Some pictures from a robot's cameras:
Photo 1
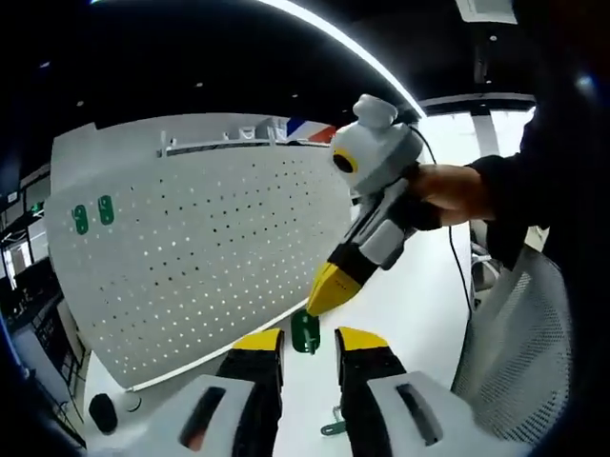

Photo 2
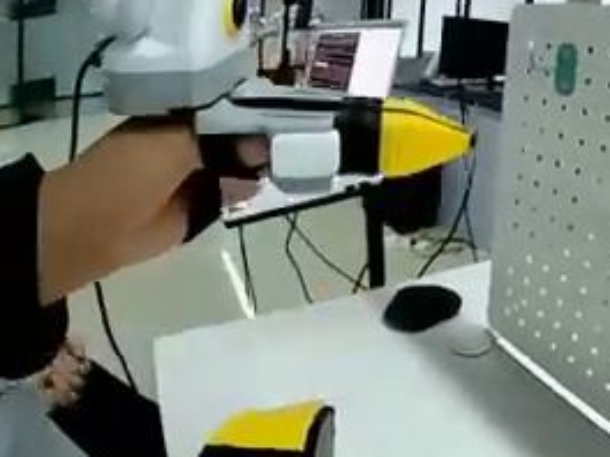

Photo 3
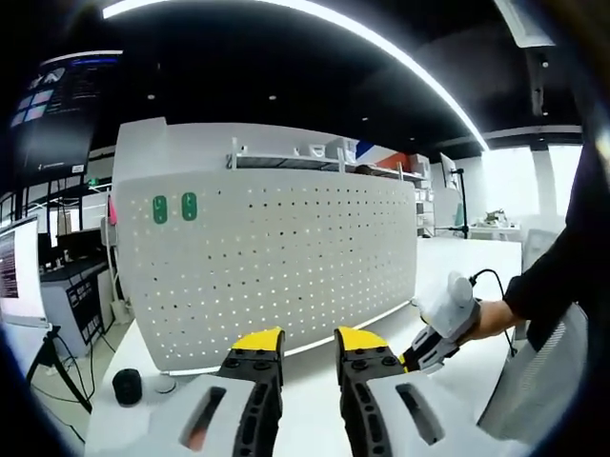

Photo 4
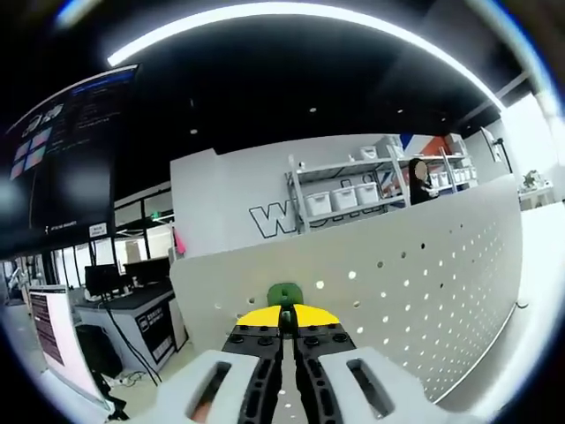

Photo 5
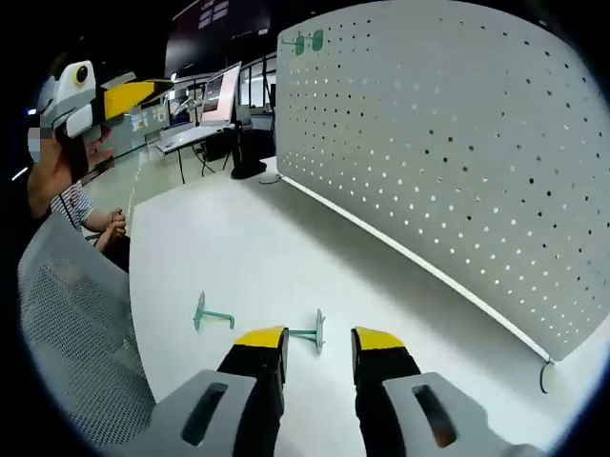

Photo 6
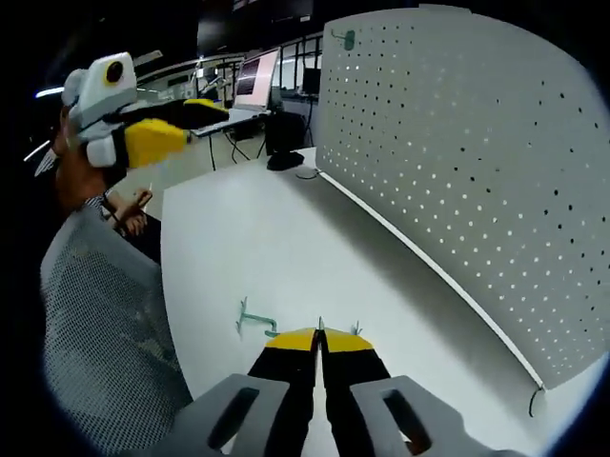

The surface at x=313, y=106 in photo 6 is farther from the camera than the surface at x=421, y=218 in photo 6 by 182.8 cm.
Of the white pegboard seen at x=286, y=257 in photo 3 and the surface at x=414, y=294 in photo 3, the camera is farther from the surface at x=414, y=294 in photo 3.
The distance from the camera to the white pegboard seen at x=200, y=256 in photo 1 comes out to 30.3 cm.
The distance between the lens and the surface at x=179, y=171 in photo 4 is 250.5 cm.
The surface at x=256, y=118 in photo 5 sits 244.0 cm from the camera.
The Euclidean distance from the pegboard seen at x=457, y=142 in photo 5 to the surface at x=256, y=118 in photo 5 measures 291.5 cm.
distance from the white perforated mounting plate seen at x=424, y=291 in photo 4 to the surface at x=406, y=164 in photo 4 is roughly 318.0 cm
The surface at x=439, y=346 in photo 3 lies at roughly 20.2 cm from the camera.
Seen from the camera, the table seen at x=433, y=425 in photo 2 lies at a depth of 41.9 cm.
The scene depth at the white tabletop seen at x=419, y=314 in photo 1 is 33.0 cm.
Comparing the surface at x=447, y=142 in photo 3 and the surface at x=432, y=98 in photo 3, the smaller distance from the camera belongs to the surface at x=432, y=98 in photo 3.
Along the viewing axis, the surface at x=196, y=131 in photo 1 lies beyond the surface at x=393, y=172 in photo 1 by 223.3 cm.
